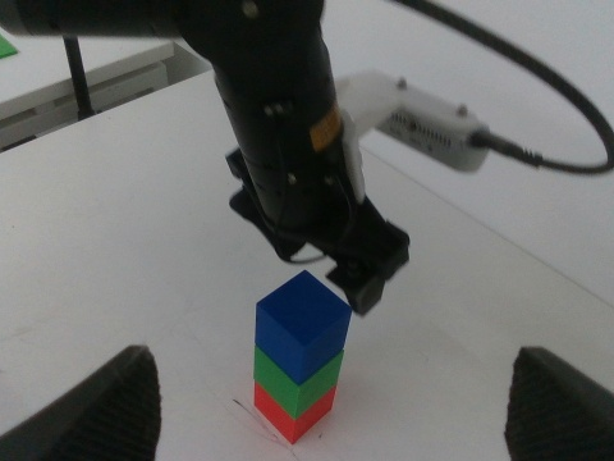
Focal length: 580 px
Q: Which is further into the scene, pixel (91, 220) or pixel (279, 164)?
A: My answer is pixel (91, 220).
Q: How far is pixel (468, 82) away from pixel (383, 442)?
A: 39.5 cm or so.
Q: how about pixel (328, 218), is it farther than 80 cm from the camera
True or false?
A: false
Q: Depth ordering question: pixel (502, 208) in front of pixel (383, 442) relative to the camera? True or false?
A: false
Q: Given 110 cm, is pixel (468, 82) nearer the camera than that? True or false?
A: true
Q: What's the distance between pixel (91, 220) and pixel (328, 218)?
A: It's about 41.3 cm.
